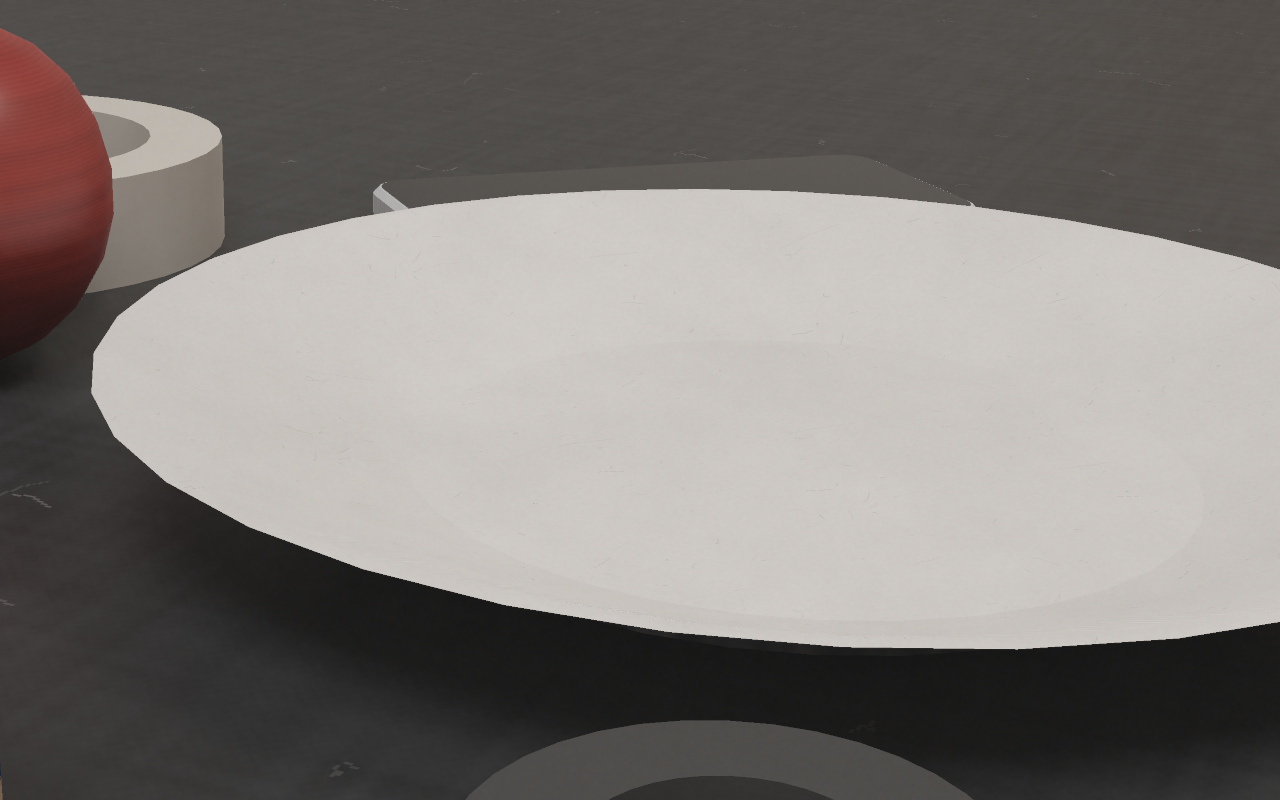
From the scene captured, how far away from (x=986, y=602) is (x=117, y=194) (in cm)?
23.0

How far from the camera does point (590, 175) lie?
541 mm

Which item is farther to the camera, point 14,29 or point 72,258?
point 14,29

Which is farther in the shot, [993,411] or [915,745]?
[993,411]

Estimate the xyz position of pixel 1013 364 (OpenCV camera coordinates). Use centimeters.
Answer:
(7.3, -0.7, 41.2)

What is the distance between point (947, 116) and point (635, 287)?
0.272 m

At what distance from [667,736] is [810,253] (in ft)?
0.751

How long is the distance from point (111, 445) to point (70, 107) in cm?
6.5

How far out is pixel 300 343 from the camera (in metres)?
0.380

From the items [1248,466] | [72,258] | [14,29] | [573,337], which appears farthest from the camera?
[14,29]

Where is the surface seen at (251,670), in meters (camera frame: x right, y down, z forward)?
(-0.052, 0.036, 0.285)

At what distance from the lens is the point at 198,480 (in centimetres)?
29.0

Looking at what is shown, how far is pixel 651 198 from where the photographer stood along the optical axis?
45.8cm

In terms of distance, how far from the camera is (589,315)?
16.68 inches

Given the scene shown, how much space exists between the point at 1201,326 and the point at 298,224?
0.728 feet

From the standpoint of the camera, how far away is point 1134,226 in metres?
0.545

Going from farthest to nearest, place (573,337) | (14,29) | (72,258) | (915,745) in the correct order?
(14,29)
(573,337)
(72,258)
(915,745)

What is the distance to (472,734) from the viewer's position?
27.0 centimetres

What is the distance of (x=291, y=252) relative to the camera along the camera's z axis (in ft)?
1.336

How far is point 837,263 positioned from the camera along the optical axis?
0.445 metres

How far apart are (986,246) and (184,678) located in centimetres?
22.1

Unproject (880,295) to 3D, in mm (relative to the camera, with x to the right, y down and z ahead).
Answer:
(50, -22, 437)

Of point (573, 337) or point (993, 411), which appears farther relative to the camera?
point (573, 337)
